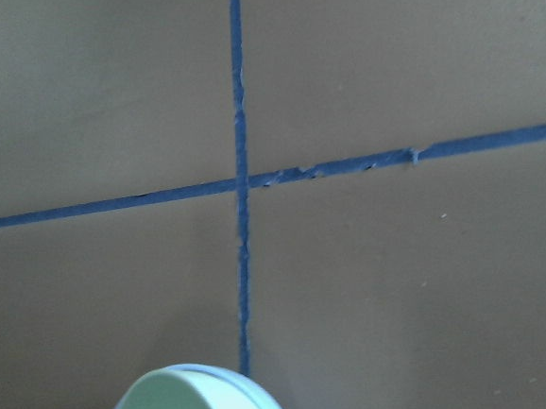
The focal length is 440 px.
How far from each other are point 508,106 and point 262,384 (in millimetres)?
244

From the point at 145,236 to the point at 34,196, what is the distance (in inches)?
5.70

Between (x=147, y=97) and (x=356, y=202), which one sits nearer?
(x=356, y=202)

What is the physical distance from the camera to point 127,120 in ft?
1.296

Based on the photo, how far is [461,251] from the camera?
0.870 feet

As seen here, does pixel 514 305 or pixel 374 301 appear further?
pixel 374 301

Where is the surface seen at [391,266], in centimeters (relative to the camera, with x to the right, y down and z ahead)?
(7.6, 4.0, 28.1)

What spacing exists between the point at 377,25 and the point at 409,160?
0.342 ft

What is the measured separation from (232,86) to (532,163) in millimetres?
223

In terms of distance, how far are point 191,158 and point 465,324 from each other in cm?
23.5

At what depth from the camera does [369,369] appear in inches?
10.87

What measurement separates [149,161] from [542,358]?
314 mm

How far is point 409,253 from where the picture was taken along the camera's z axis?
277mm

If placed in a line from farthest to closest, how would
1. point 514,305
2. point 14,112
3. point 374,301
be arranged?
point 14,112 → point 374,301 → point 514,305

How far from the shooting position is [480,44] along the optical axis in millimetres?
280

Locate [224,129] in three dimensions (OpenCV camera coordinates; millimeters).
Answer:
(-39, -60, 351)

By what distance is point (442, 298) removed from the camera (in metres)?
0.265

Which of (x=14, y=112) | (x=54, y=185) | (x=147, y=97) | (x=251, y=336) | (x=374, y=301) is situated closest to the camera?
(x=374, y=301)

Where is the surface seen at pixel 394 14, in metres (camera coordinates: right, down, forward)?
(0.087, -0.135, 0.308)

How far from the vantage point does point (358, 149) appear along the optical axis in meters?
0.303

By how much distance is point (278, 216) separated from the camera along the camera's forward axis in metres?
0.319

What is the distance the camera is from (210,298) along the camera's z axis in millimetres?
331

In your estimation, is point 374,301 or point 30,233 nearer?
point 374,301
